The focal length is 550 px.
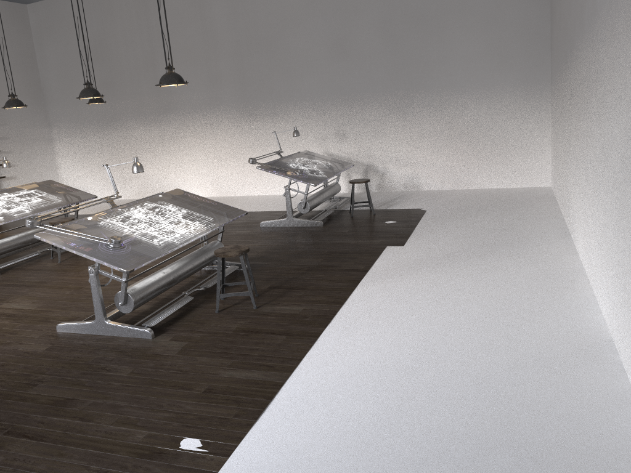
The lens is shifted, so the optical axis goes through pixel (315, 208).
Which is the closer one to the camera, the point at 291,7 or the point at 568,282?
the point at 568,282

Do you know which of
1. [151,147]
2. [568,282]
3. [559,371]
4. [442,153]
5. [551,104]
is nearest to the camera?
[559,371]

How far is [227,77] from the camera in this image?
10615mm

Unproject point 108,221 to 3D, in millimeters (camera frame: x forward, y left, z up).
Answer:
(4933, 1869, -121)

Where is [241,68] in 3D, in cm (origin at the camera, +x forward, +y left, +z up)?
(1047, 141, 267)

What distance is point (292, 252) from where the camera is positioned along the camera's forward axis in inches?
258

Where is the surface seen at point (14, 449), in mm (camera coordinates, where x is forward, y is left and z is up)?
(3049, 1682, -1352)

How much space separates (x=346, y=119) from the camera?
10009 mm

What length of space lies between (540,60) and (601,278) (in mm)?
5666

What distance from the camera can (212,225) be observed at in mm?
5406

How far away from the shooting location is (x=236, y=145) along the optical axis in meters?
10.9

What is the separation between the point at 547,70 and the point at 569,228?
137 inches

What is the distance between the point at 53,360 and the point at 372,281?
282cm

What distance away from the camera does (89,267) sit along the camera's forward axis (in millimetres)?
4493

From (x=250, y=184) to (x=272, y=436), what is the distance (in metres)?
8.22

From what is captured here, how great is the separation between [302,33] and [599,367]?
26.4 feet

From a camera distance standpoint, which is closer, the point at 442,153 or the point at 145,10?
the point at 442,153

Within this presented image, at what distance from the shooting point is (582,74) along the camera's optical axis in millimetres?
5005

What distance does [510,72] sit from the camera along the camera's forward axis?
29.3 ft

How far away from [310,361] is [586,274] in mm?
2790

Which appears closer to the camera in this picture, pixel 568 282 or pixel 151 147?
pixel 568 282

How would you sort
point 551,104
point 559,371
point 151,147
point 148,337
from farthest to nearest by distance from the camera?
point 151,147 → point 551,104 → point 148,337 → point 559,371

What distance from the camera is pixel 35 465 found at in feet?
9.50
